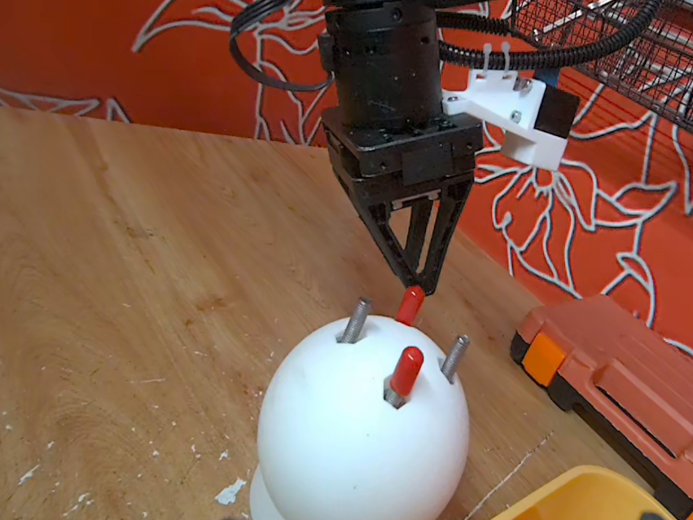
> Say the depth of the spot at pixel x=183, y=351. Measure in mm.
Maybe 420 millimeters.
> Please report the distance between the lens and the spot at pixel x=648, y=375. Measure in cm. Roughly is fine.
It's 52 centimeters away.
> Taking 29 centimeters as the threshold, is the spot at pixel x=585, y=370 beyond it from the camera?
yes
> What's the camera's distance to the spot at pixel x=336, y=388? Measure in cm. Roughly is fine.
It's about 28 centimeters away.
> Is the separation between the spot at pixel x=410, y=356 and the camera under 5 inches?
no
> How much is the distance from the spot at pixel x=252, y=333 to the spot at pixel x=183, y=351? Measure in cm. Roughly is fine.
Around 6 centimeters, point to point.
